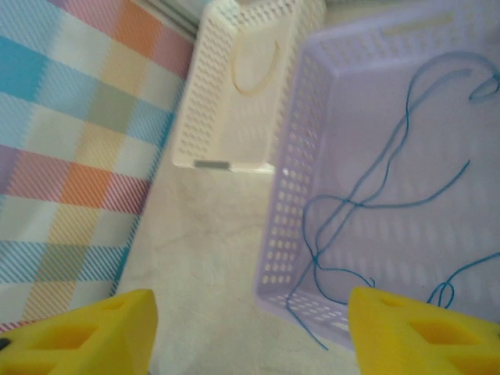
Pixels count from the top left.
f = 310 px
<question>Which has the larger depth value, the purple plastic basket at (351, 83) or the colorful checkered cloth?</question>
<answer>colorful checkered cloth</answer>
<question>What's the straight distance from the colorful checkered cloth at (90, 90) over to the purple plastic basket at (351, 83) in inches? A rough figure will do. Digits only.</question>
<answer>19</answer>
